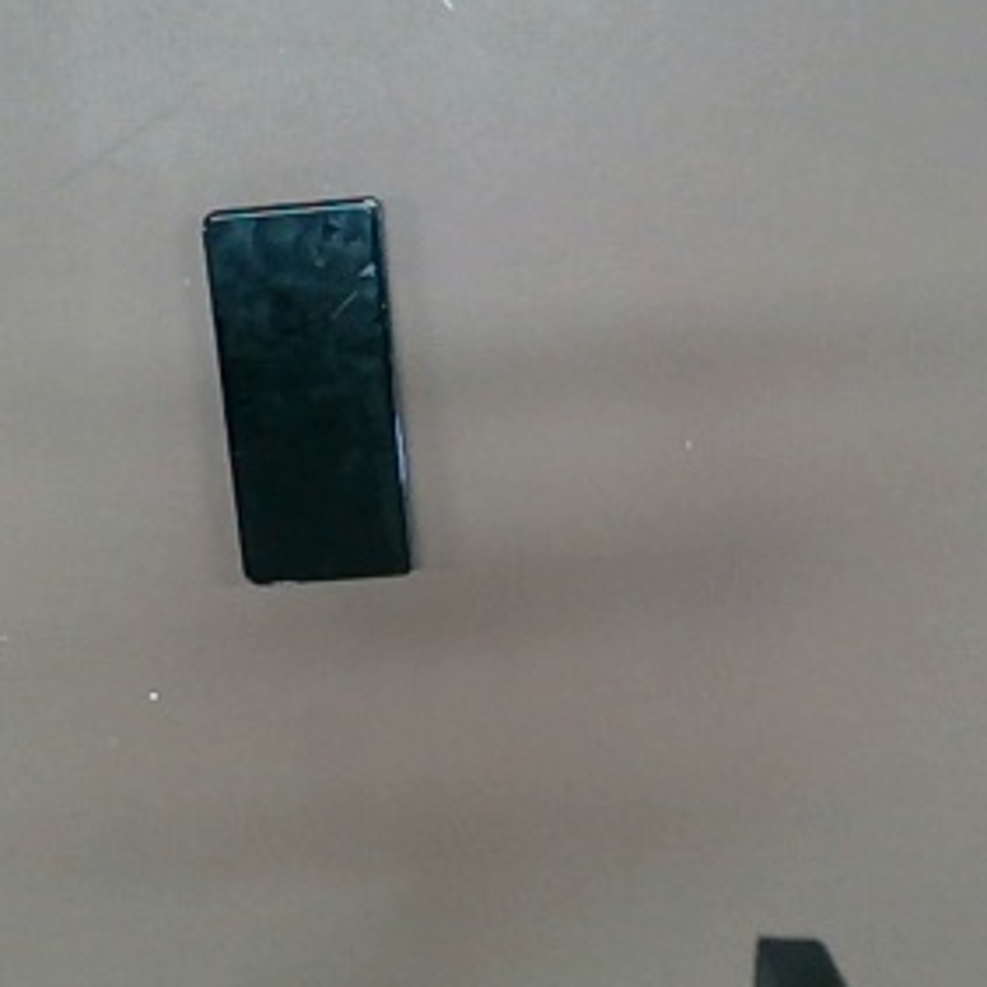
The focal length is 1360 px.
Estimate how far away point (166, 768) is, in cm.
60.3
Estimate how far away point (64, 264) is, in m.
0.549
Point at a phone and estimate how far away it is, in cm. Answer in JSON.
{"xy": [302, 386], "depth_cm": 56.1}
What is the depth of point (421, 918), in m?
0.622
